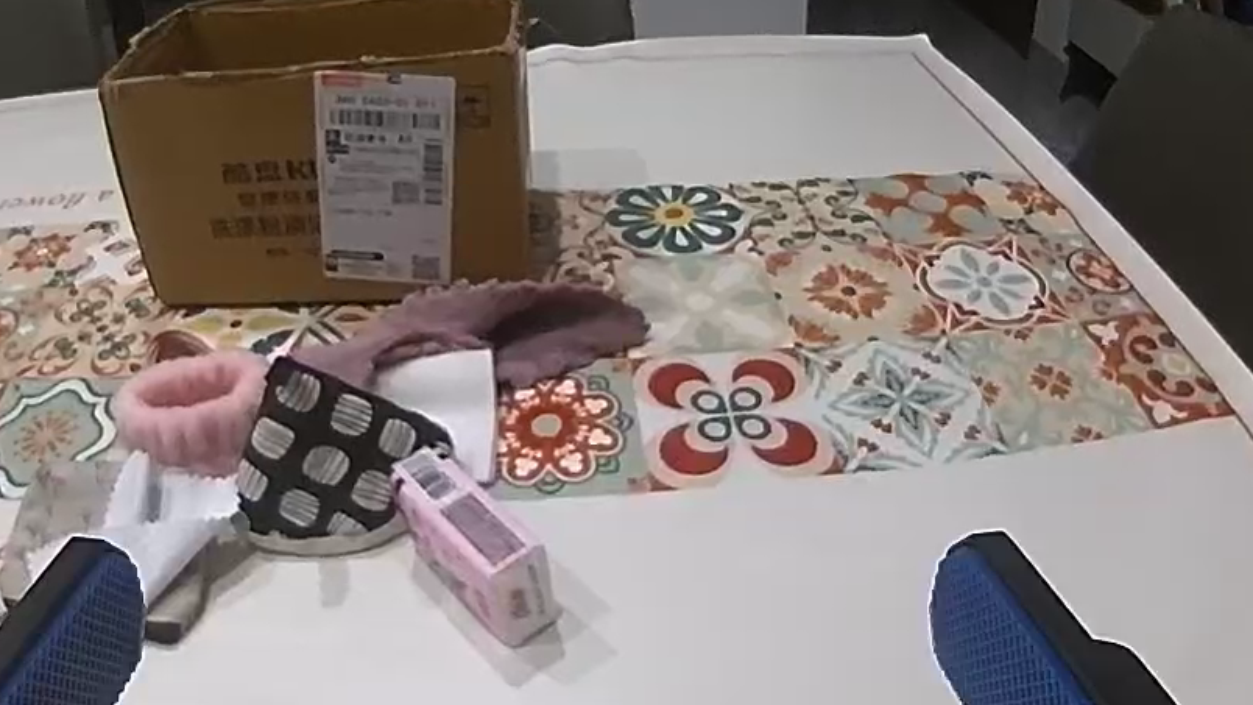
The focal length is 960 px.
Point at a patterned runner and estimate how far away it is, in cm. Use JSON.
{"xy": [915, 315], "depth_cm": 51.8}
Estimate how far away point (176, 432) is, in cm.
40.0
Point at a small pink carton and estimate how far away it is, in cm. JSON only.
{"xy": [491, 562], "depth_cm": 32.7}
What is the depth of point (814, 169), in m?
0.671
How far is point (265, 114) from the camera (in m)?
0.487
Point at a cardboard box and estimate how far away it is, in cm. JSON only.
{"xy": [231, 181], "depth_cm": 51.0}
